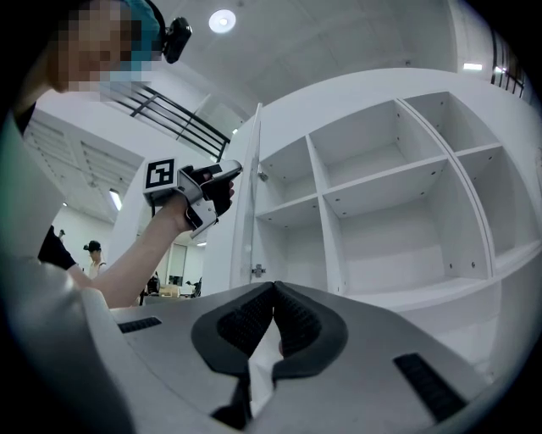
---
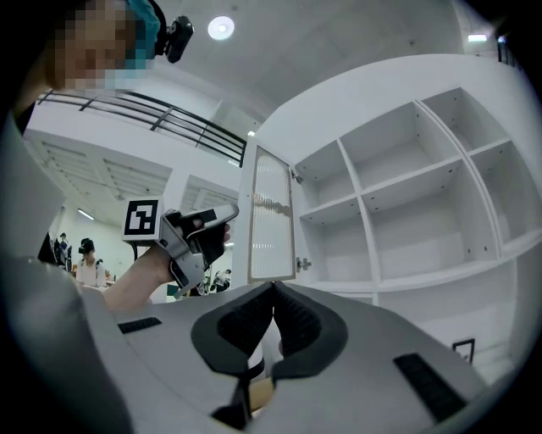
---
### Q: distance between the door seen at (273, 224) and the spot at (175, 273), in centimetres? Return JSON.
{"estimate_cm": 36.2}

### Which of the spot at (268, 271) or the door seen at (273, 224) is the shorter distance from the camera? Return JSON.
{"estimate": "spot at (268, 271)"}

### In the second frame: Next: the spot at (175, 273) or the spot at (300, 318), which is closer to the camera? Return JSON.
{"estimate": "spot at (300, 318)"}

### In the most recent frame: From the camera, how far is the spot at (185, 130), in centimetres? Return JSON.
{"estimate_cm": 184.3}

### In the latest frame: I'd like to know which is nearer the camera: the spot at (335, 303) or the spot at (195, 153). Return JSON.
{"estimate": "spot at (335, 303)"}

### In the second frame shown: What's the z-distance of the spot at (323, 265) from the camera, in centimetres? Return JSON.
{"estimate_cm": 64.3}

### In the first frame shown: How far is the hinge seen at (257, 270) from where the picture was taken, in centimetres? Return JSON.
{"estimate_cm": 47.5}

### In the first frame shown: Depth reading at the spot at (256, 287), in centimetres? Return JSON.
{"estimate_cm": 9.4}

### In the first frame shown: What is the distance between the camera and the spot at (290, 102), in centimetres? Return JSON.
{"estimate_cm": 132.4}

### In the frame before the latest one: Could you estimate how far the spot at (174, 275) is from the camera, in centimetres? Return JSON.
{"estimate_cm": 507.8}

